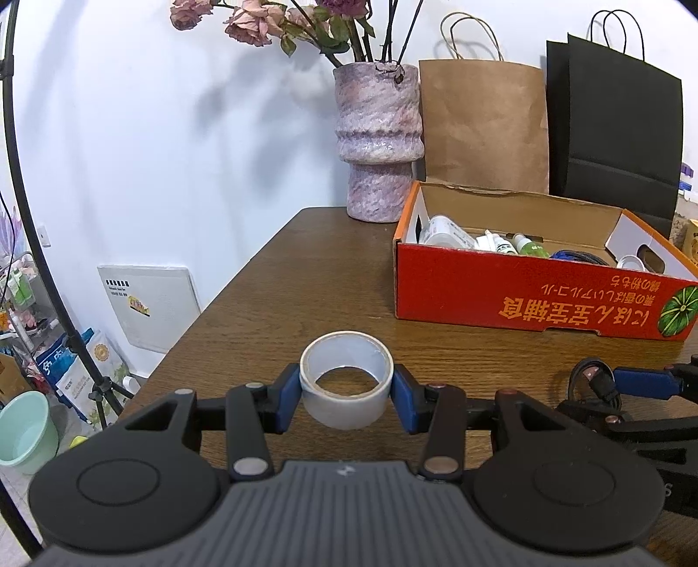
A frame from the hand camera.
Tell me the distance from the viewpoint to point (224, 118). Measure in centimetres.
55.8 centimetres
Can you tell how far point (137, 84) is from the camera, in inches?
20.8 inches
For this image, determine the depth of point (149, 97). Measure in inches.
21.5 inches
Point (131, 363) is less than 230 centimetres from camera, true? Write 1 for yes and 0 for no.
1
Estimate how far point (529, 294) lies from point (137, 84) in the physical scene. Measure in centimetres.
85.5 centimetres
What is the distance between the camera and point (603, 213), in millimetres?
360 millimetres
